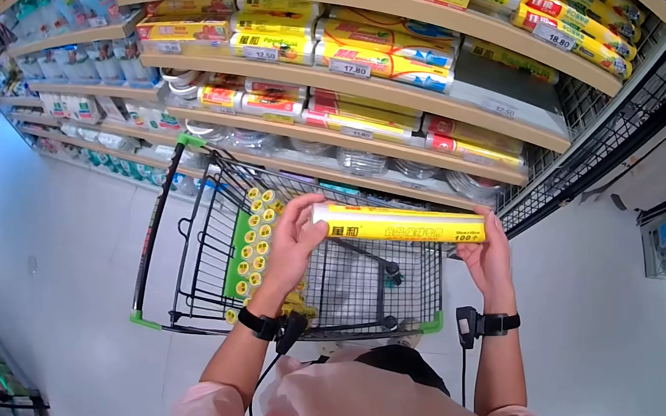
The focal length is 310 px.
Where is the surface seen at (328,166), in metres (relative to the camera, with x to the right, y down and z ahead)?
(-0.018, -0.148, 1.081)

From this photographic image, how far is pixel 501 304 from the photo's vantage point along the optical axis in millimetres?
410

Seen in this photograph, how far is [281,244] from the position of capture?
429 mm

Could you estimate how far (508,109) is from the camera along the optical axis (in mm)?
575

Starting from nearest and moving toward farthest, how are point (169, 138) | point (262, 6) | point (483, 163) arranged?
1. point (262, 6)
2. point (483, 163)
3. point (169, 138)

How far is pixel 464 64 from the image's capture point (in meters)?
0.76

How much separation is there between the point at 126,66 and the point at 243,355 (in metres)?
0.96

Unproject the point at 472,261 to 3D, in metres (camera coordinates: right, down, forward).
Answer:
(0.239, 0.097, 0.485)

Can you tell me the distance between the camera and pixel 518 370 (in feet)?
1.18

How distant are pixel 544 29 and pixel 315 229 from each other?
1.738ft

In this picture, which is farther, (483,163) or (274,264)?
(483,163)

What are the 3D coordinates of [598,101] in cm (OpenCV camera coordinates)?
(66.1, -26.5, 51.8)

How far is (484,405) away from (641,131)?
747 mm

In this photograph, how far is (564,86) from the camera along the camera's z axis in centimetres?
64.4

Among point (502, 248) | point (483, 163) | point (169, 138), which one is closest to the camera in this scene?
point (502, 248)

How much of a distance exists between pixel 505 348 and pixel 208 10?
940 millimetres

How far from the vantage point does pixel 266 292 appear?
1.383 feet

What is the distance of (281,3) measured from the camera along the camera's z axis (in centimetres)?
55.4

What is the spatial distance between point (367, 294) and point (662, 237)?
85.68 inches

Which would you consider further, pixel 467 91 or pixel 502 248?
pixel 467 91

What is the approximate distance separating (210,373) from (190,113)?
859 mm

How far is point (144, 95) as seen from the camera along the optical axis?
0.89 metres
